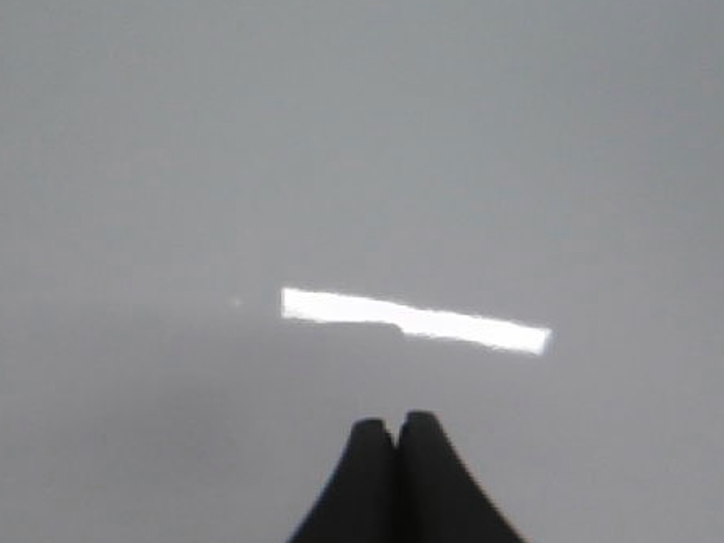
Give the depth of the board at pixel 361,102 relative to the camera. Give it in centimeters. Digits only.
25.2

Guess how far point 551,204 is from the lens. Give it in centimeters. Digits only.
24.8

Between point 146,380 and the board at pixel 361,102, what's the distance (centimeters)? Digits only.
10.9

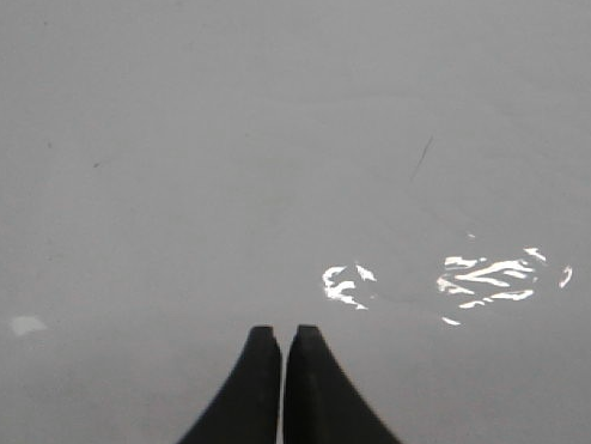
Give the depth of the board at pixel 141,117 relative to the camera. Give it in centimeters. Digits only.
20.6

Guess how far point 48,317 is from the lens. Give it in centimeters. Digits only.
19.2

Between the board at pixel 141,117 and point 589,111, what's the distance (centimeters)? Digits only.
15.7

